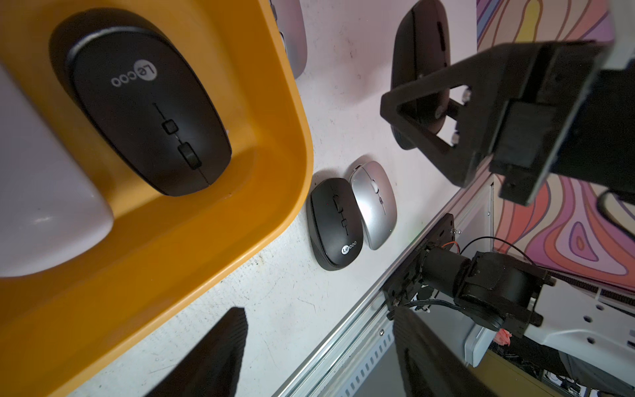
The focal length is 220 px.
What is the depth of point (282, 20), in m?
0.17
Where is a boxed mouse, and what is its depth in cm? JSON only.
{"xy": [147, 110], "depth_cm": 11.7}
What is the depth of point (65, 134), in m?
0.12
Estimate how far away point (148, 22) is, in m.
0.12
